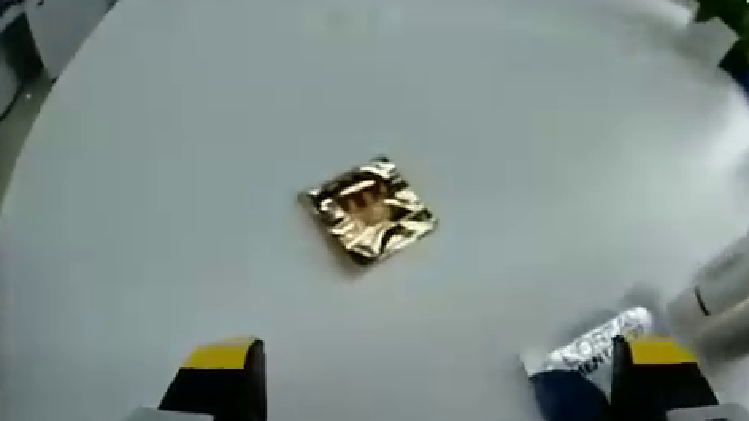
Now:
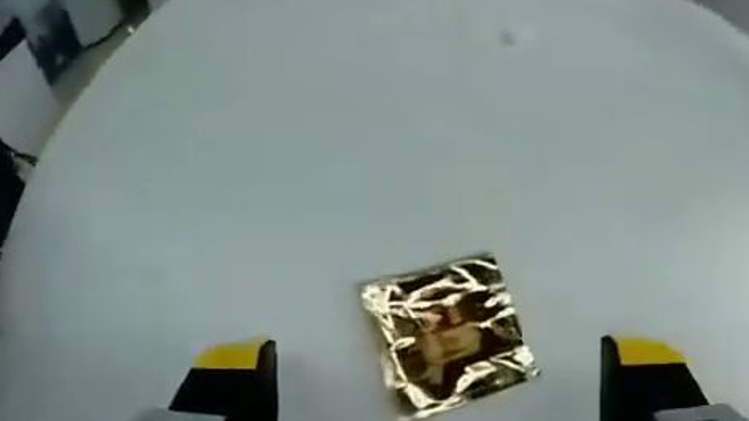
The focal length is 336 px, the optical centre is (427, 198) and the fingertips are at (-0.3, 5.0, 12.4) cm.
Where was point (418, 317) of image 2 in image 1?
[344, 204]
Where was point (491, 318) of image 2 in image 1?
[394, 195]
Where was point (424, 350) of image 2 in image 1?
[354, 224]
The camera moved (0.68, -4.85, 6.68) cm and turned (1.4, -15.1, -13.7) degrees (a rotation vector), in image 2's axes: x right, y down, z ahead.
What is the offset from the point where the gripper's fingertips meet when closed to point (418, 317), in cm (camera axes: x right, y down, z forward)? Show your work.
In image 1: (344, 204)
Lens distortion: small
Corrected for the turn = (344, 204) rotated by (-1.4, 15.1, 13.7) degrees = (433, 203)
Parallax in y = 203 - 317 = -114 px
Pixels from centre = 203 - 198 = 5 px
Depth = (focal length * move down - pixels from centre * move ahead) / parallax = (336 * (-4.85) - 5 * 6.68) / (-114) = (-1629.6 - 33.4) / (-114) = -1663 / (-114) = 14.6 cm
Right of the camera ≈ -0.4 cm
Down from the camera ≈ 5.4 cm
Offset = (right, down, depth) - fingertips = (-0.4, 5.4, 14.6) - (-0.3, 5.0, 12.4) = (-0.1, 0.4, 2.2) cm
Between the fingers? no
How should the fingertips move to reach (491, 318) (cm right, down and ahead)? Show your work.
In image 1: (394, 195)
Lens distortion: small
Corrected for the turn = (394, 195) rotated by (-1.4, 15.1, 13.7) degrees = (483, 206)
Parallax in y = 206 - 318 = -112 px
Pixels from centre = 206 - 198 = 8 px
Depth = (focal length * move down - pixels from centre * move ahead) / parallax = (336 * (-4.85) - 8 * 6.68) / (-112) = (-1629.6 - 53.44) / (-112) = -1683.04 / (-112) = 15.0 cm
Right of the camera ≈ 3.0 cm
Down from the camera ≈ 5.7 cm
Offset = (right, down, depth) - fingertips = (3.0, 5.7, 15.0) - (-0.3, 5.0, 12.4) = (3.3, 0.7, 2.6) cm
Between the fingers? no
